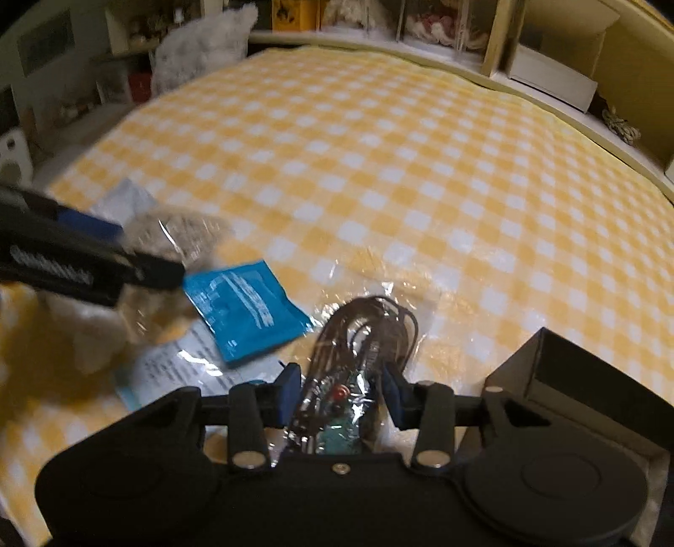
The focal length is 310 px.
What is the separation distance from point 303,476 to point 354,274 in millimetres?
173

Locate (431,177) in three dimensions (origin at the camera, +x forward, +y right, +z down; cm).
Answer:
(27.0, 8.1, -10.7)

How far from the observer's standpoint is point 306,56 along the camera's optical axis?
428mm

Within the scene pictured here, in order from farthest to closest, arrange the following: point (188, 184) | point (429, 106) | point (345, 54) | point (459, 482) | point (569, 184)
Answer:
point (345, 54) → point (429, 106) → point (569, 184) → point (188, 184) → point (459, 482)

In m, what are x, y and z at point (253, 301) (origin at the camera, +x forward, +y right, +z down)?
(0.178, -0.053, 0.006)

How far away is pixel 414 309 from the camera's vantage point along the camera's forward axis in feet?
0.676

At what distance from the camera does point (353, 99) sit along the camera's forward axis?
337 millimetres

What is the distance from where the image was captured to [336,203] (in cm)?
24.6

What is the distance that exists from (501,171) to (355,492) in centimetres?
33.2

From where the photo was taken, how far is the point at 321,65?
0.400m

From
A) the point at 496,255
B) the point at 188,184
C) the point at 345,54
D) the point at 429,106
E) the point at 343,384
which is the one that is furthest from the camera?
the point at 345,54

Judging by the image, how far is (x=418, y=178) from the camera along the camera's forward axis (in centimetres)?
26.7

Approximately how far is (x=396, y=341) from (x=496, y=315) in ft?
0.322

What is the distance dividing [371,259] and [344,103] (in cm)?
23.4

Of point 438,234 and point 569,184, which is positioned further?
point 569,184

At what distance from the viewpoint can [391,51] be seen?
0.438m

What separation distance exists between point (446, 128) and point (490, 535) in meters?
0.377

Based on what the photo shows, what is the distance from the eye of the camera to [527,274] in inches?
8.72

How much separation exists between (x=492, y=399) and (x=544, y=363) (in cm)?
9.4

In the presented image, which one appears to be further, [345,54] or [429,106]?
[345,54]

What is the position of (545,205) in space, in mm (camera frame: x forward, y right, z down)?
(264, 206, -89)

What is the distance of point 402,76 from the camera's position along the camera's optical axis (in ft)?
1.282

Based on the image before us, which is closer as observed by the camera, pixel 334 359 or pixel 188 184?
pixel 334 359
